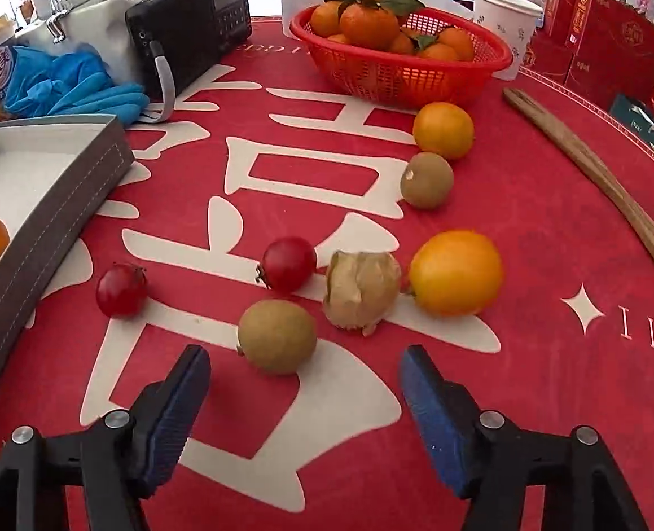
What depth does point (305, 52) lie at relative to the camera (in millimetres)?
291

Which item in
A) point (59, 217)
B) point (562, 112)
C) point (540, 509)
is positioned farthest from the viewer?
point (562, 112)

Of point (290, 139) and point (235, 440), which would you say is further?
point (290, 139)

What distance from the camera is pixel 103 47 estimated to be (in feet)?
0.645

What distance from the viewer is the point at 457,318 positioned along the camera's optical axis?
0.136 meters

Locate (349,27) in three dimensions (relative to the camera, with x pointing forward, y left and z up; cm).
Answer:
(19.4, -1.8, 15.9)

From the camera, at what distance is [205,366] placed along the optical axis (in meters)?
0.110

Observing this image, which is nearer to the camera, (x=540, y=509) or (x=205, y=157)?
(x=540, y=509)

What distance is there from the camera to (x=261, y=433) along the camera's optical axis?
110mm

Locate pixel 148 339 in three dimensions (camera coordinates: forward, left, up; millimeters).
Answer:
(128, 74, -31)

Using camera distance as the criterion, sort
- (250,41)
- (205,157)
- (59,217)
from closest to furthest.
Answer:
(59,217), (205,157), (250,41)

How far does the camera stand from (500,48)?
0.678 ft

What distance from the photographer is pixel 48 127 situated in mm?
178

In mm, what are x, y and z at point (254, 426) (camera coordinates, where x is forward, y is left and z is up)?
(111, 25, -57)

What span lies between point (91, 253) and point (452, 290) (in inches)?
6.79

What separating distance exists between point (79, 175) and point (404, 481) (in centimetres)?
20.3

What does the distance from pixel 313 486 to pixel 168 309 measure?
0.092m

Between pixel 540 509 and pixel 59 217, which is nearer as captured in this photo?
pixel 540 509

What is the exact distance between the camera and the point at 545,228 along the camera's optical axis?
0.165 metres

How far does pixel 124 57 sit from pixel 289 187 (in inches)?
7.45

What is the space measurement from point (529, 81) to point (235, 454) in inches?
15.56

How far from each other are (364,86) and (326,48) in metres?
0.037

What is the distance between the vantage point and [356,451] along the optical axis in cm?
10.7
